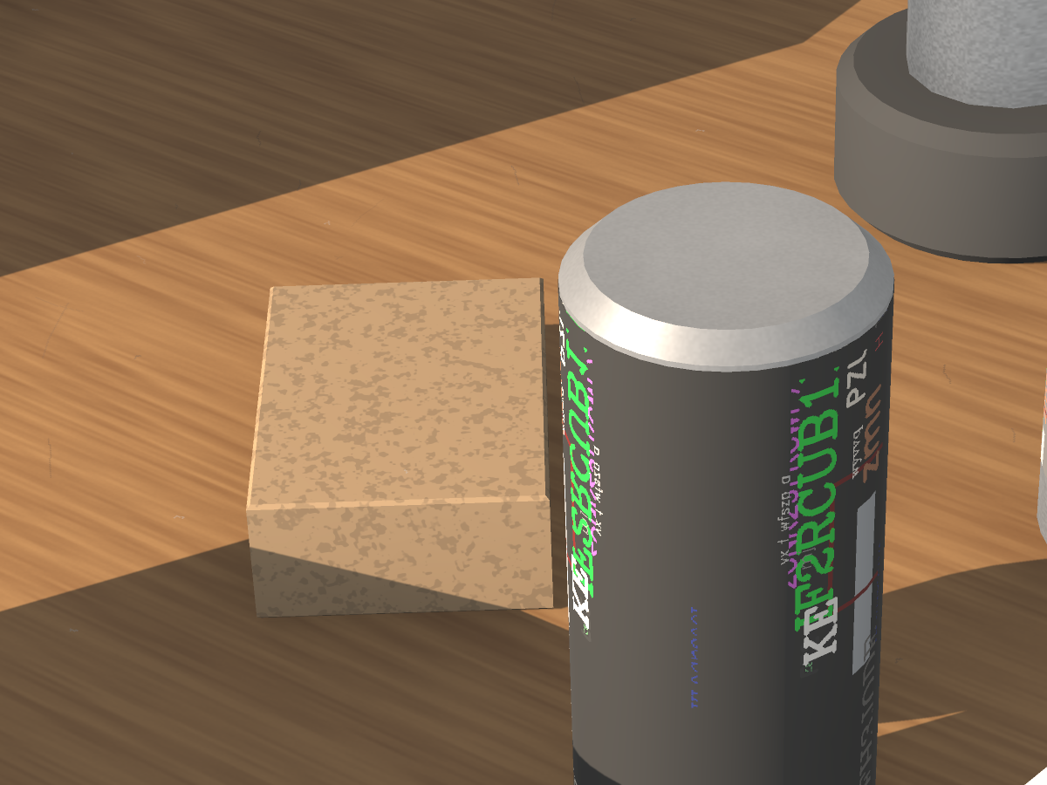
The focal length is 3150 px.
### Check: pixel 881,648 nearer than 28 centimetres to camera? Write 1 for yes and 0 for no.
0

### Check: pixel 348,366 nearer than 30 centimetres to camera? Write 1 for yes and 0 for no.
0

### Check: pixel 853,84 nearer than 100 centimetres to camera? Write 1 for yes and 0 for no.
1

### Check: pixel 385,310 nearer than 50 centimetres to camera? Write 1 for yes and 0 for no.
0

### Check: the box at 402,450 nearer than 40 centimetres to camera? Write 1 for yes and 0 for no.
0

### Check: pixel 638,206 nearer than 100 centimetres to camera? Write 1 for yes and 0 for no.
1

